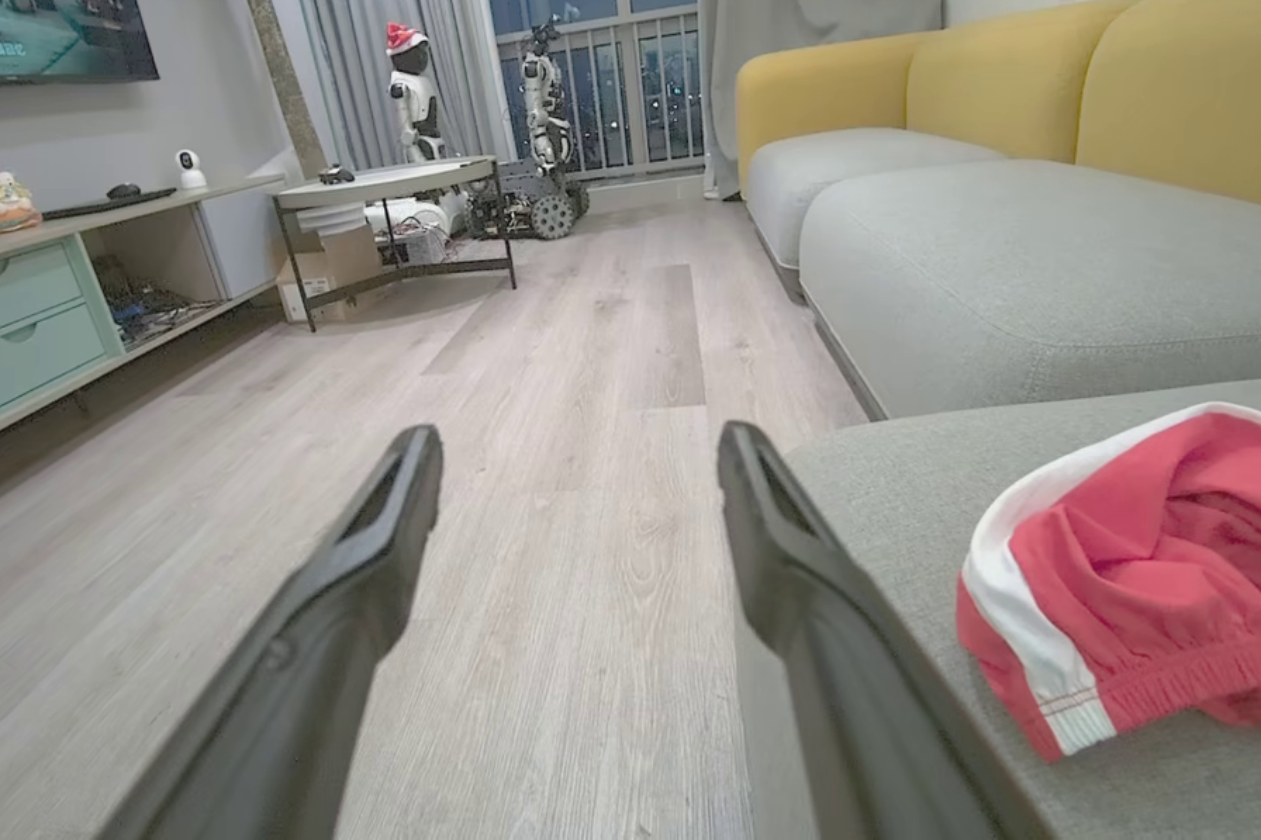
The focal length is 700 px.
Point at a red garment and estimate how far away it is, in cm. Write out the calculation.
Position in the image: (1223, 563)
Edge pixels: (1194, 408), (1239, 722)
Apparent size = sqrt((1239 - 1194)^2 + (722 - 408)^2) = 317 px
Physical size ≈ 12.1 cm
Depth = focal length * physical size / apparent size = 700 * 12.1 / 317 = 26.7 cm
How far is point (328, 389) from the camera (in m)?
1.767
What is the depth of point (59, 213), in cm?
189.6
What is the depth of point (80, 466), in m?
1.556
